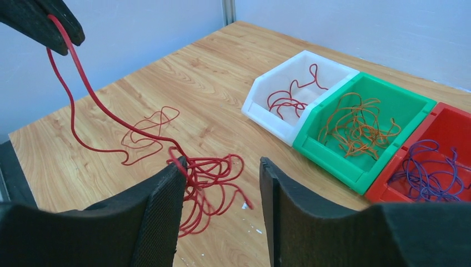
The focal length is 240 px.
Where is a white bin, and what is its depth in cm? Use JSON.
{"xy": [336, 73], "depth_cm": 44.3}
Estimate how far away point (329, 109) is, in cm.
37.7
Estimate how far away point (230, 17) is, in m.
0.81
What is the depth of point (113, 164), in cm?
42.3
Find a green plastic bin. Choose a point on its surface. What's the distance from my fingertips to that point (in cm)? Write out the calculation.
Where the fingertips would meet: at (223, 163), depth ~ 14.9 cm
Green plastic bin: at (404, 105), depth ~ 37.6 cm
Ahead = object depth - fingertip depth = 37.6 - 14.9 = 22.7 cm
Right of the fingertips ~ 27.8 cm
Down from the fingertips ~ -6.1 cm
Total distance = sqrt(ahead**2 + right**2 + down**2) = sqrt(22.7**2 + 27.8**2 + (-6.1)**2) = 36.4 cm
